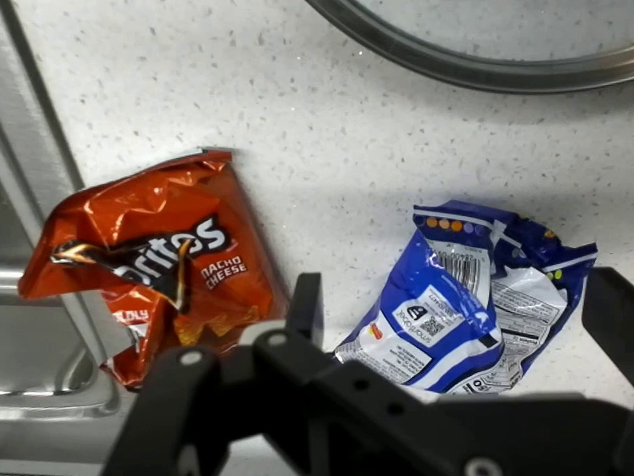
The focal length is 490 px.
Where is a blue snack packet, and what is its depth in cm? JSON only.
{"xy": [478, 301], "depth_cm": 23.8}
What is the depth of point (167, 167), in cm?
23.0
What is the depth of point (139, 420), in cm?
8.7
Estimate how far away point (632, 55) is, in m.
0.213
